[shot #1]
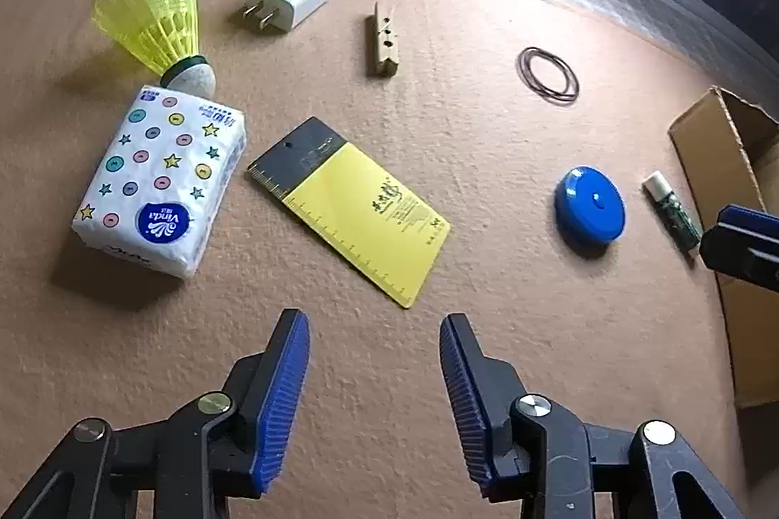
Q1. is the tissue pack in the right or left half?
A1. left

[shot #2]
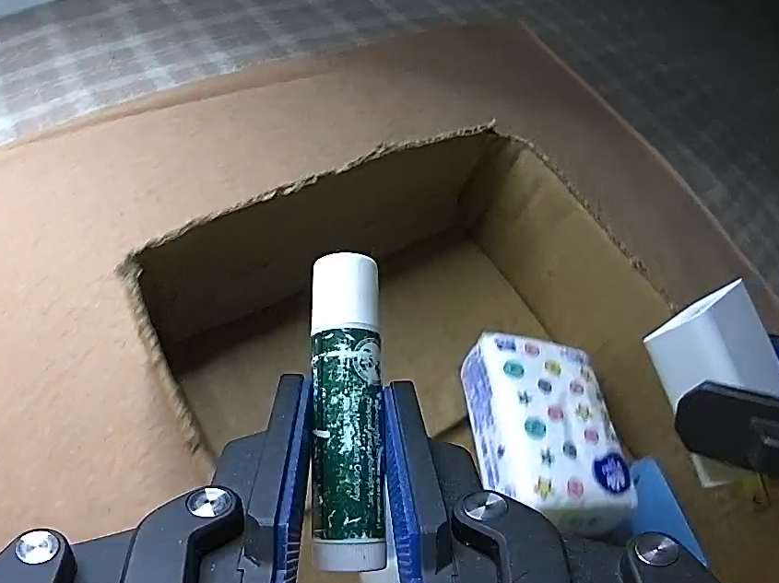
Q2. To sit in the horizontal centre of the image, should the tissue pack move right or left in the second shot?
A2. left

